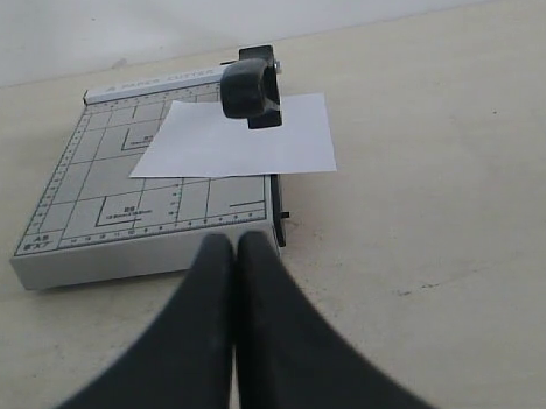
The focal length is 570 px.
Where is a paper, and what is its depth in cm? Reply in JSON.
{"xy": [198, 143], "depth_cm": 45.5}
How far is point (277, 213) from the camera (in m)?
0.372
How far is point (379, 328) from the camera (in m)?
0.325
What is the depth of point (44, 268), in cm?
38.8
